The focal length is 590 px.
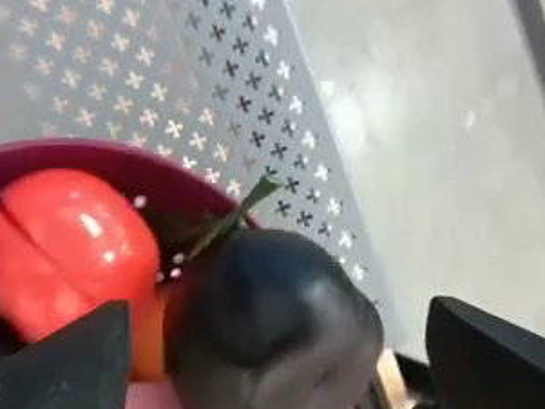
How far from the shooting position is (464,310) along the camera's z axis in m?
0.10

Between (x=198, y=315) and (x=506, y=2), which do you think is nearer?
(x=198, y=315)

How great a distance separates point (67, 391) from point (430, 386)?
38.5cm

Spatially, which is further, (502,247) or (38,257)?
(502,247)

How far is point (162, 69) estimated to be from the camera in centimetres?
24.5

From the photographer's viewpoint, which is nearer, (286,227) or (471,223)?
(286,227)

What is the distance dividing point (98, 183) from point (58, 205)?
14mm

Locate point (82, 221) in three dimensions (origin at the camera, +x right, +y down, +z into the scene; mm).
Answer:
(-51, 5, 157)

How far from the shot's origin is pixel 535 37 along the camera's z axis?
156.6cm

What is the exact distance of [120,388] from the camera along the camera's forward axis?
0.10 m

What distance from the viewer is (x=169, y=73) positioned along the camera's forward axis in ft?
0.81

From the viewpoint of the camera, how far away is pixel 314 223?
0.866ft

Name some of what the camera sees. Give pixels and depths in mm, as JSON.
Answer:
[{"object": "black ball", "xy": [268, 342], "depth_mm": 134}, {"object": "red ball", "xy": [53, 252], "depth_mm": 153}]

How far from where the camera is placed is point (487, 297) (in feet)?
4.84

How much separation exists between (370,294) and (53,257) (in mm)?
160

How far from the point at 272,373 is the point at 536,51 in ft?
5.38

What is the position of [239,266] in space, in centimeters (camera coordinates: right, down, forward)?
(-0.8, 1.5, 14.2)

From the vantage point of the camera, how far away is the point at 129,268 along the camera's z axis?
16.1 centimetres
